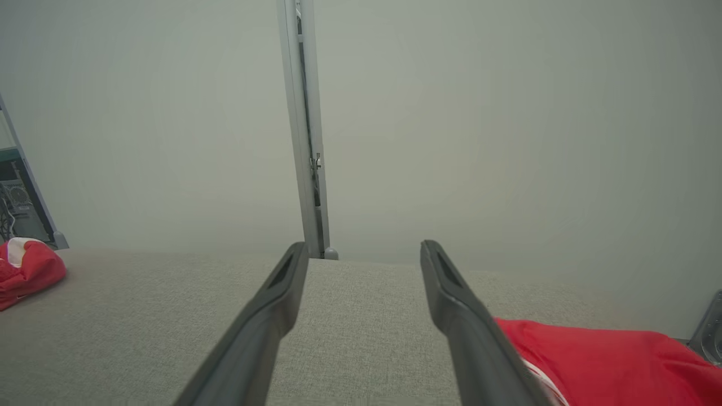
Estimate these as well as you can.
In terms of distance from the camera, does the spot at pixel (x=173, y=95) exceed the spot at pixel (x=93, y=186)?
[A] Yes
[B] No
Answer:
B
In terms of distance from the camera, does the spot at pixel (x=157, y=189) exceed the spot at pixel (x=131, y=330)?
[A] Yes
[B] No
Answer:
A
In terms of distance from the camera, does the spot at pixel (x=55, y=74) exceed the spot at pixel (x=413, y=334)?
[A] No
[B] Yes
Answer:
B
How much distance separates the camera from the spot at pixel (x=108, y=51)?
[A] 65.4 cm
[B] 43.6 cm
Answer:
A
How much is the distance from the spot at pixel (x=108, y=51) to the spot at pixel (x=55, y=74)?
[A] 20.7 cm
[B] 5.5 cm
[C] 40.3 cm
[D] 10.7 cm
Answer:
A
